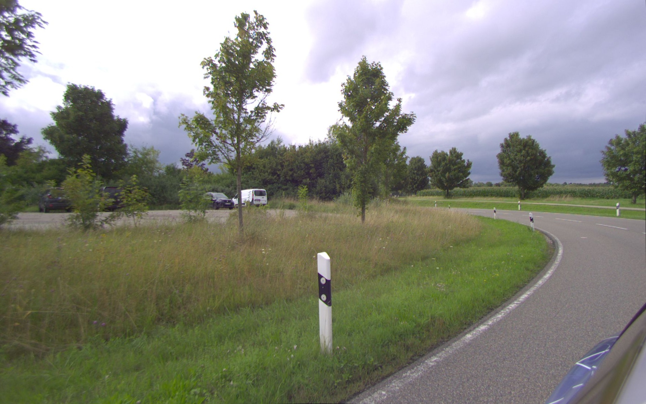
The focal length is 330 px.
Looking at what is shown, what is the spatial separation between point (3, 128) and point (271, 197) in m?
27.3

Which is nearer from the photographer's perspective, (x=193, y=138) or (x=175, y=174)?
(x=193, y=138)

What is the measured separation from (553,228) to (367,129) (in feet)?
40.5

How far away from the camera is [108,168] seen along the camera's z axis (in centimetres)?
3230

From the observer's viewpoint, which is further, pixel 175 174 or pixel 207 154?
pixel 175 174

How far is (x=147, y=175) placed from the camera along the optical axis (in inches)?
1229

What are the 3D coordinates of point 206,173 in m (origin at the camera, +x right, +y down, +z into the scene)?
(-16.97, -3.55, 50.34)

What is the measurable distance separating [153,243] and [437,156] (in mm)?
67292

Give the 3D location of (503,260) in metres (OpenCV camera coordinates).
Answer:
(4.50, 1.46, 8.12)

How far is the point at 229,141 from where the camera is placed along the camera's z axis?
9.61 metres

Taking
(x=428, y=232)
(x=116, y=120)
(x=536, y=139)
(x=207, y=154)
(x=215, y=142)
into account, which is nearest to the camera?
(x=207, y=154)

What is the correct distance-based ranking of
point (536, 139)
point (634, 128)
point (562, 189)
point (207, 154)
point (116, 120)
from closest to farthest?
point (207, 154) → point (116, 120) → point (634, 128) → point (536, 139) → point (562, 189)

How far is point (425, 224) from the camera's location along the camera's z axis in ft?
53.7

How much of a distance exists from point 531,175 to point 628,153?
16.9m

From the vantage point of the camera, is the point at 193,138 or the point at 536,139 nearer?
the point at 193,138

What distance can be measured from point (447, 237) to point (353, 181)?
4.34 m

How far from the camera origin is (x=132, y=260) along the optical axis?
7.06 metres

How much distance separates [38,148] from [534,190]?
212 feet

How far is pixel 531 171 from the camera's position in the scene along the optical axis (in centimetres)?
5279

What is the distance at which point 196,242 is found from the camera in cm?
830

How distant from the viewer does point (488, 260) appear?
8.55 metres

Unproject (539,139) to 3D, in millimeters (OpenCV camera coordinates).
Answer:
(35107, -9024, 53149)

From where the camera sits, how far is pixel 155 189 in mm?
30719
